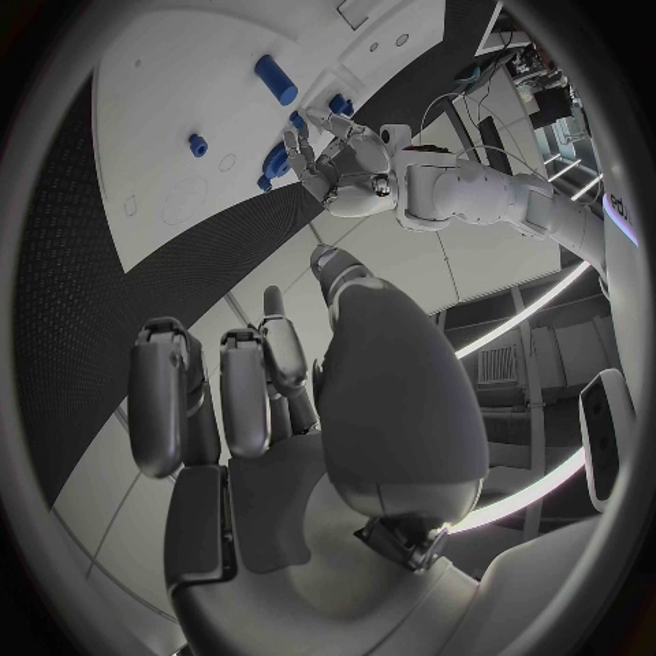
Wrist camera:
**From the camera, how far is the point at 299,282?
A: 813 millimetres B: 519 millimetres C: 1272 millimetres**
C

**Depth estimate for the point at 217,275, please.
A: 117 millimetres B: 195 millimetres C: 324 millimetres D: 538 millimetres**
D

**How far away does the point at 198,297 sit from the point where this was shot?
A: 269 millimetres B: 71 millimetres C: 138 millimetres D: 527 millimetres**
D

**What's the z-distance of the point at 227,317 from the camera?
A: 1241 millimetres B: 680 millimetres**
A

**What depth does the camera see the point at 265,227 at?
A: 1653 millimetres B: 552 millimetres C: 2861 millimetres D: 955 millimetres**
B

